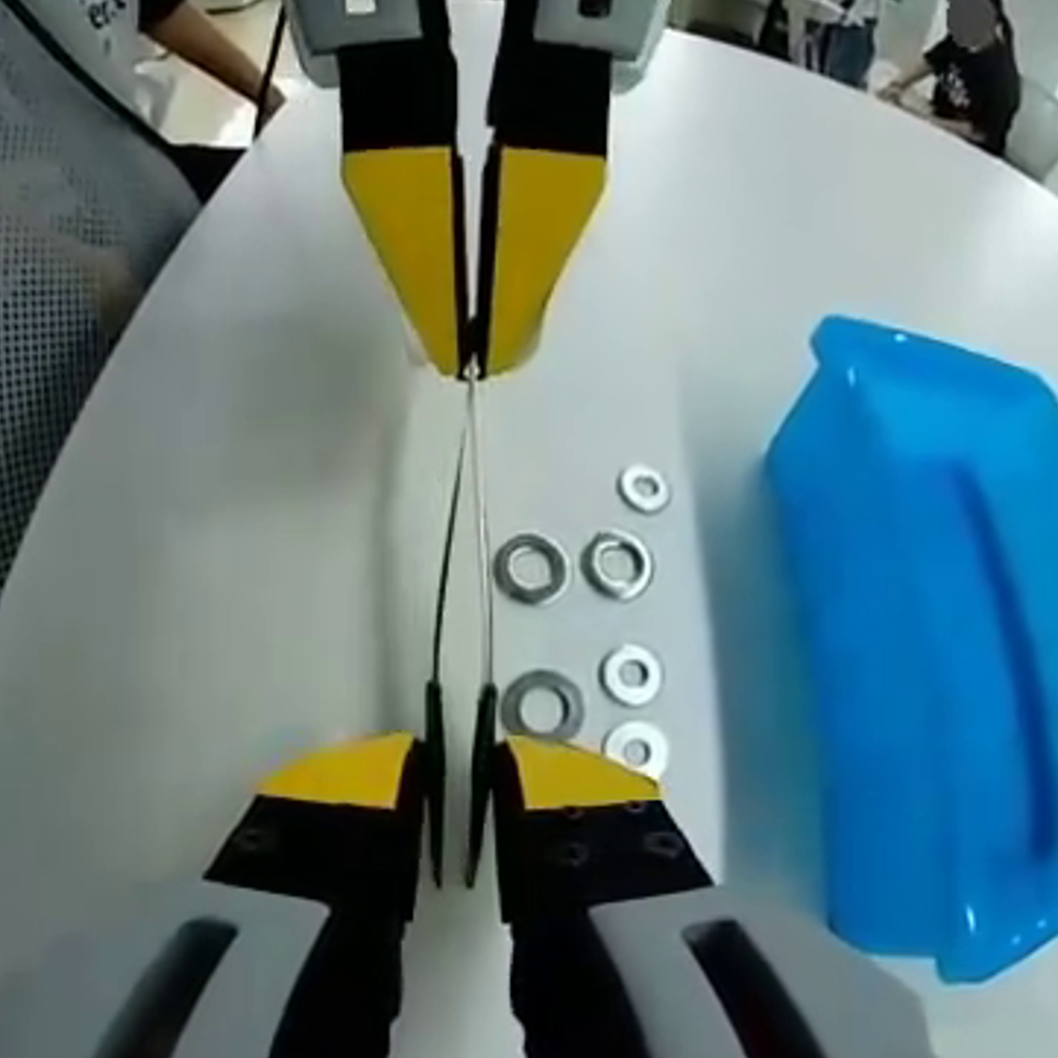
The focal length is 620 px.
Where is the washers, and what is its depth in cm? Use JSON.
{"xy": [619, 567], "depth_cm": 15.8}
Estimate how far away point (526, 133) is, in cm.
10.2
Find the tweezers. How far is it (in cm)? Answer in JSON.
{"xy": [485, 593], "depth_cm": 15.0}
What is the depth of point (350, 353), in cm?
19.4
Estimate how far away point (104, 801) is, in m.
0.108
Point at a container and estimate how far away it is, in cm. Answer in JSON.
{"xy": [977, 622], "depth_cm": 14.8}
